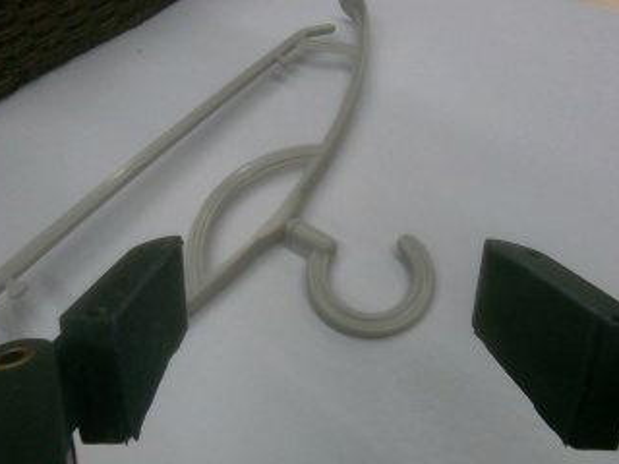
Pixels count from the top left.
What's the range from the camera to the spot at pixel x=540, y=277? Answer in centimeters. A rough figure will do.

Roughly 8 cm.

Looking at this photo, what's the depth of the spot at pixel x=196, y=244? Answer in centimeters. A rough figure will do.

Roughly 23 cm.

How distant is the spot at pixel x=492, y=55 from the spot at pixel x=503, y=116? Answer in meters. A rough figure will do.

Roughly 0.07 m.

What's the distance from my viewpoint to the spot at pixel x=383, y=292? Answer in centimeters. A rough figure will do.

Roughly 22 cm.

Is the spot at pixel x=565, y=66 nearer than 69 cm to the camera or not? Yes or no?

Yes.

